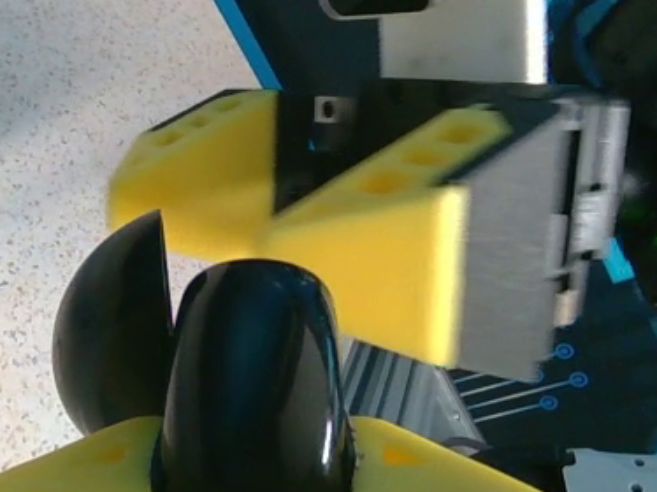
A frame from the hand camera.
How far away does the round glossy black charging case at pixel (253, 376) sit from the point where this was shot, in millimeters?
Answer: Close to 70 millimeters.
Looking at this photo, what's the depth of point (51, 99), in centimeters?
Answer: 37.3 centimeters, roughly.
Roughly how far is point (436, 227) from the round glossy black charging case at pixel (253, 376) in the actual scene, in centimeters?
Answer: 6.2 centimeters
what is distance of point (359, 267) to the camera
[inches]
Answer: Roughly 5.0 inches from the viewpoint.
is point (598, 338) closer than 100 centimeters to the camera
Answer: yes
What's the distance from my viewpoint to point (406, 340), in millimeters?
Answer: 130 millimeters from the camera.
